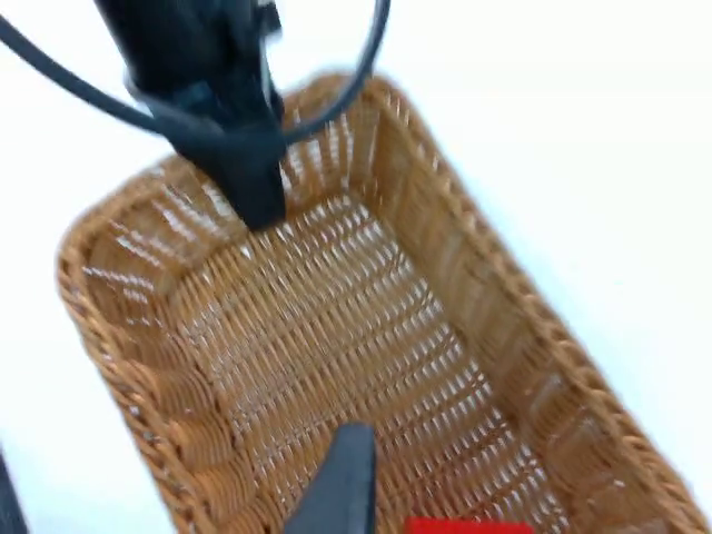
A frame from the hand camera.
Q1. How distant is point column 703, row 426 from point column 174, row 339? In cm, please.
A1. 32.4 cm

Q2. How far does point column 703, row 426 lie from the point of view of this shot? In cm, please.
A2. 41.1 cm

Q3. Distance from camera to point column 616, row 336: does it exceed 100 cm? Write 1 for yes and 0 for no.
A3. 0

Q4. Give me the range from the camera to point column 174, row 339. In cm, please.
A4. 41.7 cm

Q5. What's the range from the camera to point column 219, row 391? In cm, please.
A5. 40.5 cm

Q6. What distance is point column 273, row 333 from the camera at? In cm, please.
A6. 42.4 cm

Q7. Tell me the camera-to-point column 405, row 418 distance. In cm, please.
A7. 39.8 cm

